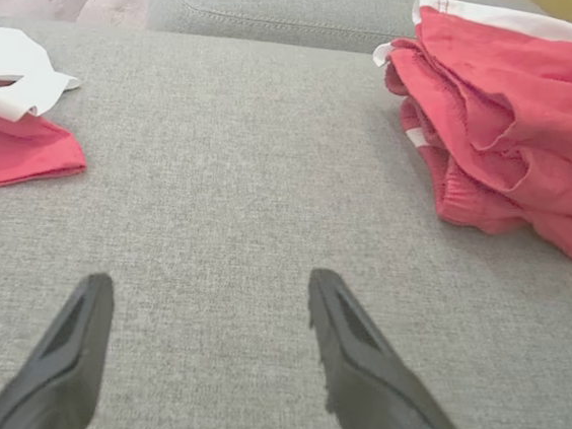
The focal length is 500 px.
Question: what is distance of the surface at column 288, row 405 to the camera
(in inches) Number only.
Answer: 6.4

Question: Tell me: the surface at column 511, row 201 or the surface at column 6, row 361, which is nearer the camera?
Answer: surface at column 6, row 361

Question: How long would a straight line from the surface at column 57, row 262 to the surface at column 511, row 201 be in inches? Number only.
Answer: 7.5

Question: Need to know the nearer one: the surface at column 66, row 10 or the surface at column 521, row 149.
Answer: surface at column 521, row 149

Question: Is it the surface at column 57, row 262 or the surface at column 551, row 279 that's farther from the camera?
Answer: surface at column 551, row 279

